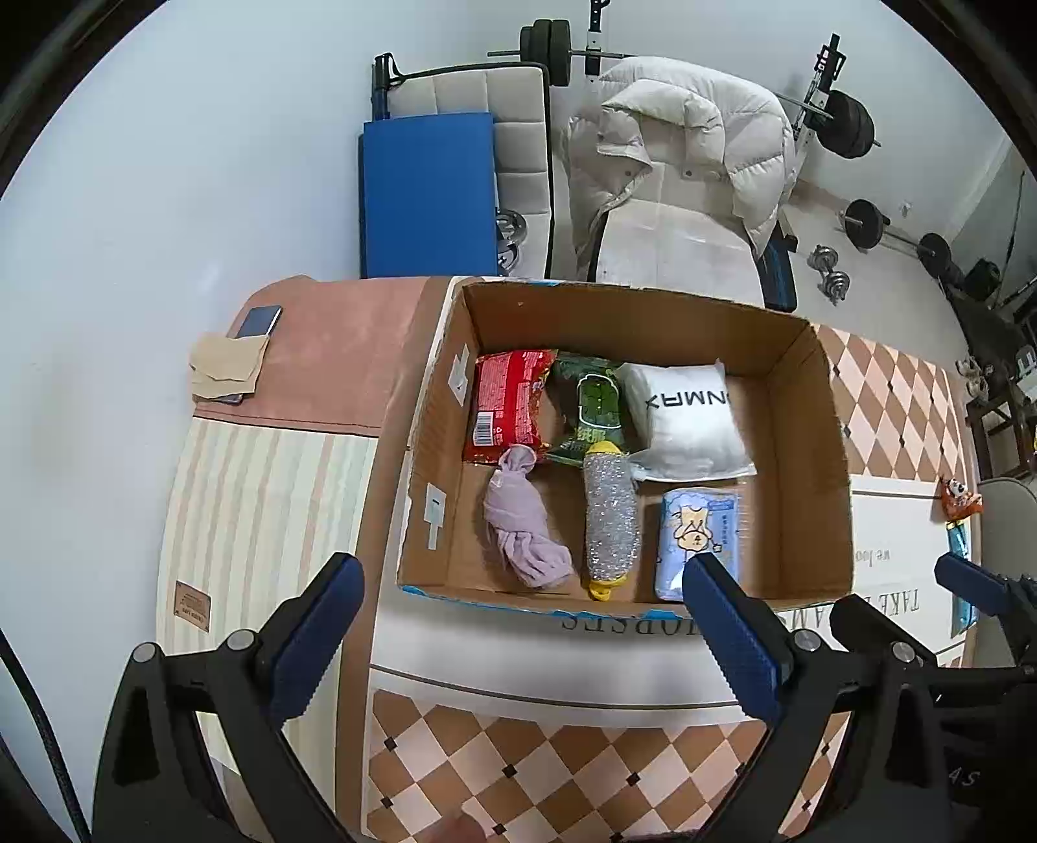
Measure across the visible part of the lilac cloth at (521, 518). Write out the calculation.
Actual size ≈ 4.5 cm
Opposite edges: (493, 529), (545, 510)
Size in the image = √((545 - 493)² + (529 - 510)²) = 55 px
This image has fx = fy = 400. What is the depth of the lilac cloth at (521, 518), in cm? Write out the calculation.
Distance from the camera = focal length · actual size / size in the image = 400 · 4.5 / 55 = 32.7 cm
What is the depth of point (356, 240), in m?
0.763
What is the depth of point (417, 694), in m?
0.310
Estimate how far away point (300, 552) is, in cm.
36.2
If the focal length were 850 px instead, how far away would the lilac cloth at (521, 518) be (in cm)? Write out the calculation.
Distance from the camera = focal length · actual size / size in the image = 850 · 4.5 / 55 = 69.5 cm
